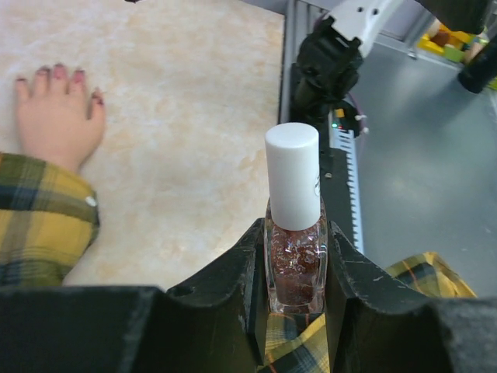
- Which object has the smaller footprint in reality, the white cap near (293, 137) or the bottle near (295, 217)?
- The white cap.
- The white cap near (293, 137) is staying where it is; to get the plaid sleeve near (32, 224) there, must it go farther from the camera or closer to it?
- Closer.
- Pretend the robot grabs the plaid sleeve near (32, 224) and brings it to the bottle near (295, 217). Does the gripper carry it left or right in the frame?
- Right.
- As the frame is displayed, does the white cap near (293, 137) sit down or up from the plaid sleeve near (32, 224)?
- Up.
- The white cap near (293, 137) stays put; if you carried the plaid sleeve near (32, 224) there, would you move it right or left across the image?
- Right.
- Starting from the white cap near (293, 137), which way in the image do you go to reach the bottle near (295, 217): up or down?
- Down.
- i need to know: does the bottle near (295, 217) go farther from the camera or closer to the camera when it's moved to the plaid sleeve near (32, 224)?
- Farther.
